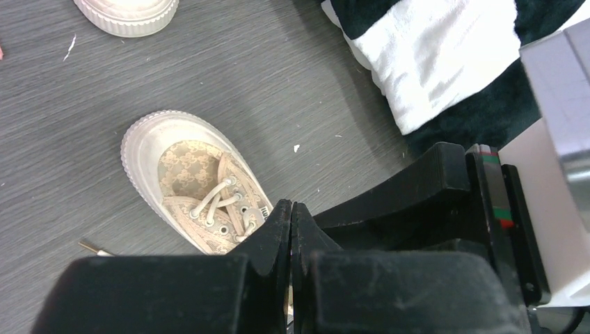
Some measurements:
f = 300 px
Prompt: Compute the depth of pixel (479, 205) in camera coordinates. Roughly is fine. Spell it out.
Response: Four inches.

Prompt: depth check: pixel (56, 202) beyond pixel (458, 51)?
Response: Nope.

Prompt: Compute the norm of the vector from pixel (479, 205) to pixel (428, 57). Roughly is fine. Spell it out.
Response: Ten inches.

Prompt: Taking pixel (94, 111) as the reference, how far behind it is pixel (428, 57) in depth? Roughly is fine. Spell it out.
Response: Two inches.

